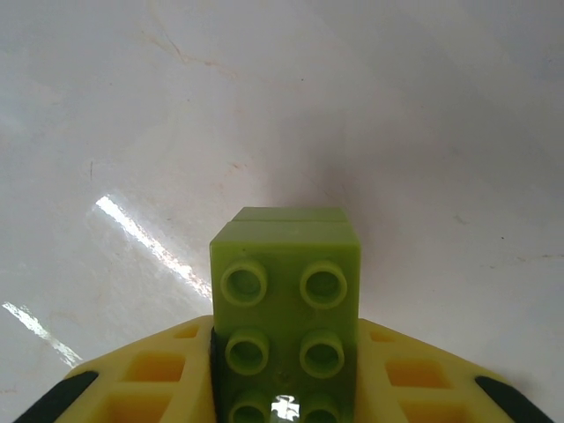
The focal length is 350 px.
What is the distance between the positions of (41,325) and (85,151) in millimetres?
92

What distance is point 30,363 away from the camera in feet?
0.58

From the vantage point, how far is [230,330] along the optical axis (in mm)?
78

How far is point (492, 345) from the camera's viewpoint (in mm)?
154

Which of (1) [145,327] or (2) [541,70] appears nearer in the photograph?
(2) [541,70]

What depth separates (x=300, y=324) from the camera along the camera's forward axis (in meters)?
0.08

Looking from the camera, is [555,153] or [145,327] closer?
[555,153]

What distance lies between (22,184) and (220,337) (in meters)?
0.14

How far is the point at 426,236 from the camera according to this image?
0.15 meters

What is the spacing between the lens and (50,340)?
0.17 metres

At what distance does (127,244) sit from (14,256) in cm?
5.8

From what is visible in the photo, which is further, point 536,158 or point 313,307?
point 536,158

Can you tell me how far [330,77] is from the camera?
5.32 inches

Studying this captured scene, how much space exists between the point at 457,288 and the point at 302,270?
10.7 cm

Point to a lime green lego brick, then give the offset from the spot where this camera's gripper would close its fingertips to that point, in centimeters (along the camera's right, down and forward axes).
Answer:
(285,264), offset (0.0, -2.2, -2.0)

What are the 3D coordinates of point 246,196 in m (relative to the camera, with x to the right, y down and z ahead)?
(-0.014, -0.006, 0.148)

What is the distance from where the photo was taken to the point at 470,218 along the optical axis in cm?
14.3

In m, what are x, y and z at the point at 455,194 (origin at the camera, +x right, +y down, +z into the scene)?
(0.072, -0.007, 0.141)
